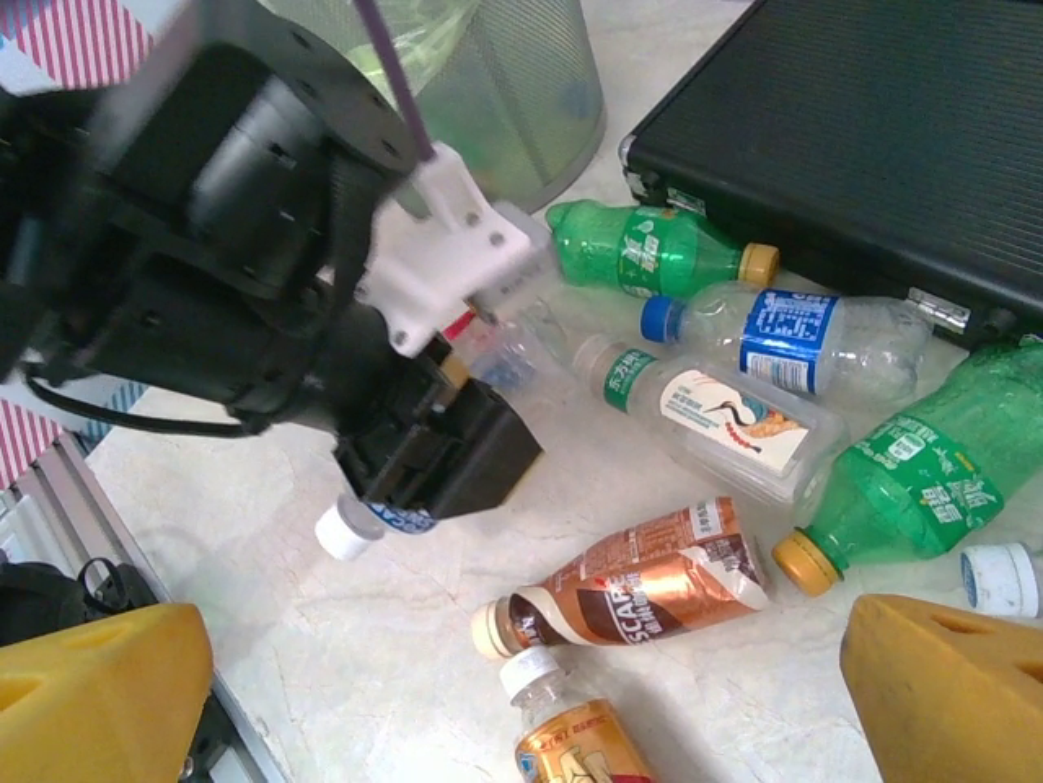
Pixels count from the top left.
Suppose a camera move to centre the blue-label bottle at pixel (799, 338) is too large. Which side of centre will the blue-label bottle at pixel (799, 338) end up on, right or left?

left

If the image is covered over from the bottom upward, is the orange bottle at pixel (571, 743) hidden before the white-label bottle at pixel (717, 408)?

yes

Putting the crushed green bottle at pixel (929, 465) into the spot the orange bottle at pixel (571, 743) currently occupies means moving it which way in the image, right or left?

left

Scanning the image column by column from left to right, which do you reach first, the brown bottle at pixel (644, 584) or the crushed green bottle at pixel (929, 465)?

the brown bottle

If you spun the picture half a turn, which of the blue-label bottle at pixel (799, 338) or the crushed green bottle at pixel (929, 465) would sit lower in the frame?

the blue-label bottle

